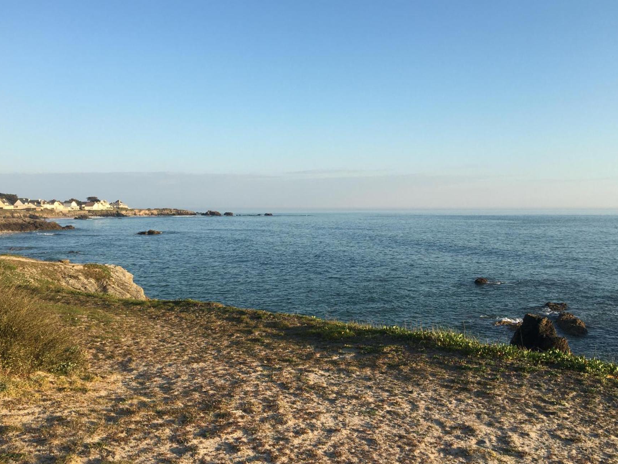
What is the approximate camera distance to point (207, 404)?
30.7 ft

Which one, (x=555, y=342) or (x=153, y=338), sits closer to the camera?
(x=153, y=338)

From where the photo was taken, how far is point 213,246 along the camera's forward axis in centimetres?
7925

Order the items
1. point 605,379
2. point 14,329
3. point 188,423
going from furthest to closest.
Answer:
point 605,379
point 14,329
point 188,423

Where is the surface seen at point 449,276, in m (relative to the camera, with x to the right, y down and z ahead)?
(16.34, 5.23, 46.07)

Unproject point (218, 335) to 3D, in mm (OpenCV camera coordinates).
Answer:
(-3737, 4248, 16167)

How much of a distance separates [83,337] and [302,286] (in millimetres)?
27030

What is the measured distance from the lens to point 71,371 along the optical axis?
10.5 meters

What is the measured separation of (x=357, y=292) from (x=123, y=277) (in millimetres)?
21065

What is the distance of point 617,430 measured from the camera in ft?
29.5

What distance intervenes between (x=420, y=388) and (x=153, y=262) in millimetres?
52840

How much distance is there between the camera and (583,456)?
7860mm

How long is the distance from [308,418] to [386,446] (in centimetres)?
183

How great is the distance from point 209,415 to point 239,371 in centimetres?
310

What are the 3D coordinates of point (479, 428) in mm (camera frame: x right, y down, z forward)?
(3725, 4308, 8782)

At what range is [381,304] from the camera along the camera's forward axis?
33.6m

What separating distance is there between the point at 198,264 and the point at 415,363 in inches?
1812

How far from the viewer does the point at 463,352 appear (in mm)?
13744

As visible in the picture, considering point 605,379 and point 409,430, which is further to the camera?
point 605,379

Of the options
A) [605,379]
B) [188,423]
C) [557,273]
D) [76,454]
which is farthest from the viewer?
[557,273]

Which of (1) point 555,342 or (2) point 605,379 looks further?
(1) point 555,342

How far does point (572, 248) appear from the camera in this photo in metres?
76.3

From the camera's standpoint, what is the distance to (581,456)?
25.8 feet
